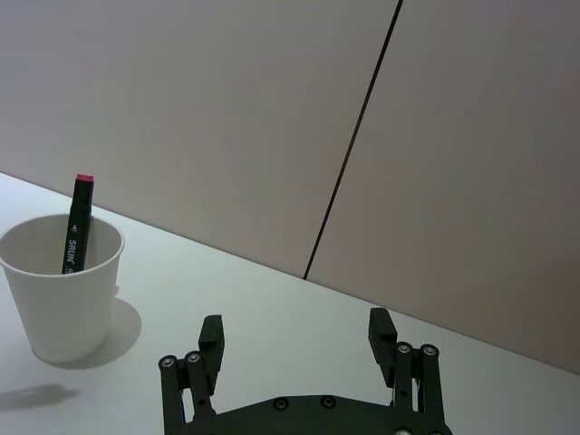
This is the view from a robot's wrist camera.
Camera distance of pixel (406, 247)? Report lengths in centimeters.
The camera is 52 cm from pixel (406, 247).
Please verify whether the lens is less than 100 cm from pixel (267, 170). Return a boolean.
True
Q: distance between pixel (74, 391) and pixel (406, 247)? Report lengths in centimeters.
They're about 43 cm apart.
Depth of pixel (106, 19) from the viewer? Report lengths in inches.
Somewhere near 18 in.
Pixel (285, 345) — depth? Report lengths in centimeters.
Looks like 46 cm.
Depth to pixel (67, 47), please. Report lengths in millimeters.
The depth is 492 mm.
